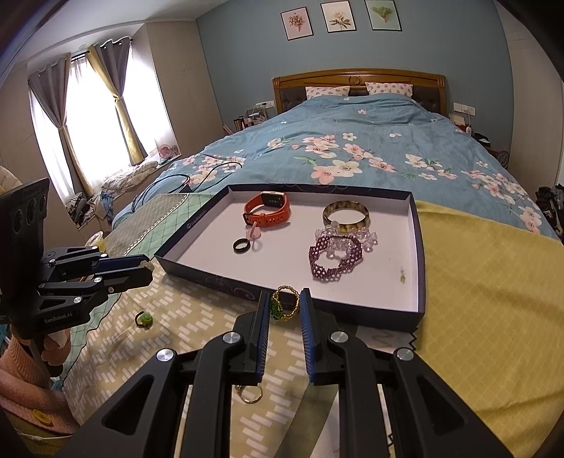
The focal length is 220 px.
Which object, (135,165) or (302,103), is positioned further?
(135,165)

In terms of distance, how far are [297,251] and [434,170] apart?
0.619 meters

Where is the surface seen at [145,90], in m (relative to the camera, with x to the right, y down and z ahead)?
(-1.648, -1.844, 1.693)

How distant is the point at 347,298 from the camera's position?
18.7 centimetres

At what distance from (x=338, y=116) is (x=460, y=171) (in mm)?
832

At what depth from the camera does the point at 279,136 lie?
92.7cm

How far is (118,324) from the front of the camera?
0.201m

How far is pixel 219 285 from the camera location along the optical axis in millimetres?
210

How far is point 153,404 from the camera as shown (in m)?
0.042

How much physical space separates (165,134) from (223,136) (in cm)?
86.6

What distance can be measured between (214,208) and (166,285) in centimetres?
15.2

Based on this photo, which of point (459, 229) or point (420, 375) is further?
point (459, 229)

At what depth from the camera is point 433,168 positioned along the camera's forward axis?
1.846 feet

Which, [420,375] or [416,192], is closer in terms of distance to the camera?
[420,375]

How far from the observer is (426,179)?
1.594ft

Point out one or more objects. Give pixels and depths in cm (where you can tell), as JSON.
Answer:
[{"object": "green stone", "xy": [279, 310], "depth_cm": 12.8}, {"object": "clear crystal bracelet", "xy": [353, 237]}, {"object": "blue floral quilt", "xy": [353, 147], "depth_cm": 71.1}]

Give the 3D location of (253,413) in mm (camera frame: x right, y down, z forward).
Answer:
(-22, 125, 123)

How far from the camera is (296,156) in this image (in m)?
0.609
